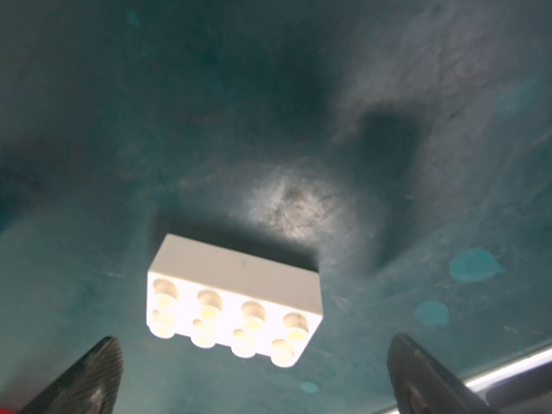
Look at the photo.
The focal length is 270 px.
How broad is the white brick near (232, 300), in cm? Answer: ~3.7 centimetres
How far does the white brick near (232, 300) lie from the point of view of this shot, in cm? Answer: ~10.0 centimetres
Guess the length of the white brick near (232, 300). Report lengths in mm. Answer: ~65 millimetres
